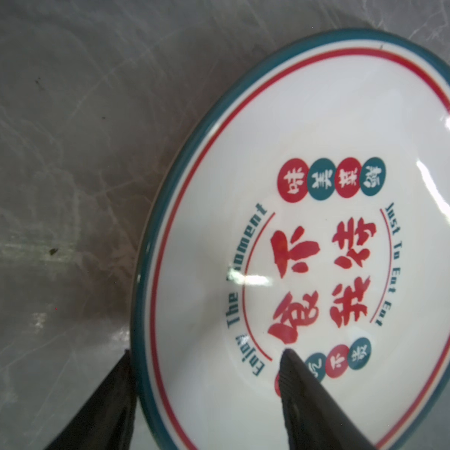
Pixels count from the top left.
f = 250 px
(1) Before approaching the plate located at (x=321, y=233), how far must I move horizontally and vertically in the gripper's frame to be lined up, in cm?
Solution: Shift 5.5 centimetres to the right and 2.6 centimetres up.
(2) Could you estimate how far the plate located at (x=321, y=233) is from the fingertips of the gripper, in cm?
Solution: 7.7 centimetres in a straight line.
